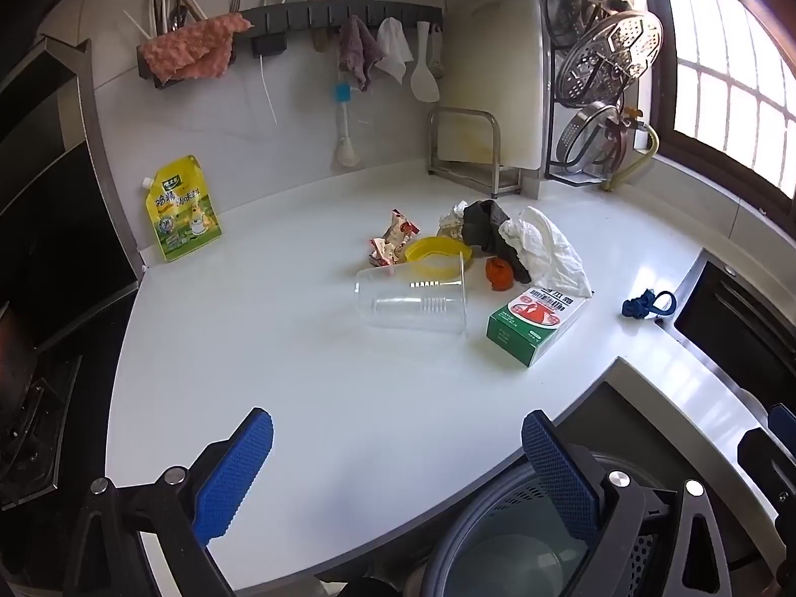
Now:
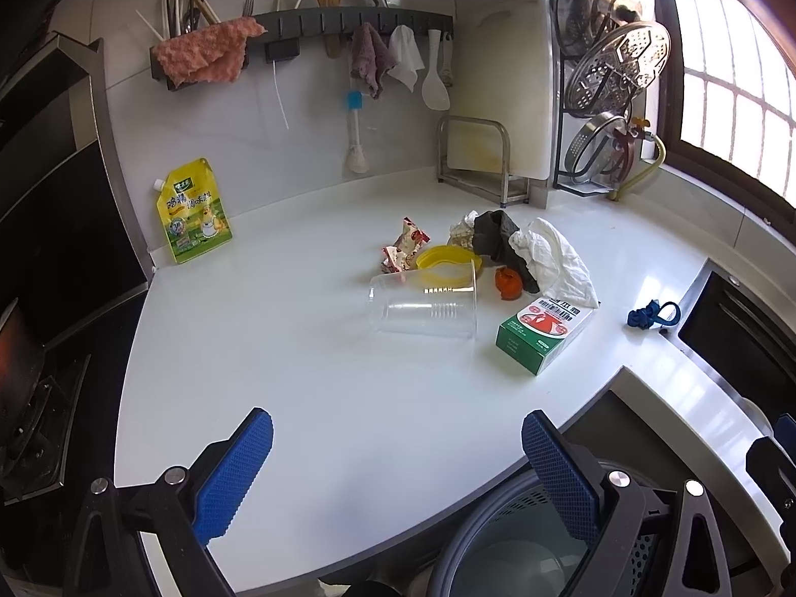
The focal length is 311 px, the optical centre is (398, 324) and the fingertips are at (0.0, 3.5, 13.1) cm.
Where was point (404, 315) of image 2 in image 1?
[394, 310]
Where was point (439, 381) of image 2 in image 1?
[428, 375]
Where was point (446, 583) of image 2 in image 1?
[440, 580]
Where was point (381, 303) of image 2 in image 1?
[368, 298]
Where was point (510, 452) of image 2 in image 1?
[502, 445]
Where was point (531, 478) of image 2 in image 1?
[526, 472]
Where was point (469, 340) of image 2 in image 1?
[461, 334]
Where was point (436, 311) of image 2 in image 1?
[426, 306]
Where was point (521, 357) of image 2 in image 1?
[513, 348]
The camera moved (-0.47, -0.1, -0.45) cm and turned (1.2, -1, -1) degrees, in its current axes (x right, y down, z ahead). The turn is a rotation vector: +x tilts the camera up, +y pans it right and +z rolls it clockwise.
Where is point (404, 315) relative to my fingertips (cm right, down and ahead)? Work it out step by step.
In image 1: (394, 310)
Lens distortion: small
With the camera's turn undone = (394, 310) rotated by (-1.2, 1, 1) degrees = (400, 317)
Parallax in x = 400 - 404 = -4 px, too small to triangulate
Depth: about 31.6 cm
Right of the camera = (x - centre x) * depth / focal length = (404 - 398) * 31.6 / 311 = 0.6 cm
Down from the camera = (y - centre y) * depth / focal length = (315 - 324) * 31.6 / 311 = -0.9 cm
From the fingertips = (right, down, depth) - fingertips = (0.6, -0.9, 31.6) - (0.0, 3.5, 13.1) = (0.6, -4.4, 18.5) cm
Between the fingers? no
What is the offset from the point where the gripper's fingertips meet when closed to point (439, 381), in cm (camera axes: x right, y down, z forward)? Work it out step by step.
In image 1: (428, 375)
Lens distortion: small
With the camera's turn undone = (428, 375) rotated by (-1.2, 1, 1) degrees = (433, 382)
Parallax in x = 433 - 439 = -6 px, too small to triangulate
Depth: about 25.3 cm
Right of the camera = (x - centre x) * depth / focal length = (439 - 398) * 25.3 / 311 = 3.3 cm
Down from the camera = (y - centre y) * depth / focal length = (381 - 324) * 25.3 / 311 = 4.6 cm
From the fingertips = (right, down, depth) - fingertips = (3.3, 4.6, 25.3) - (0.0, 3.5, 13.1) = (3.3, 1.1, 12.2) cm
Between the fingers? no
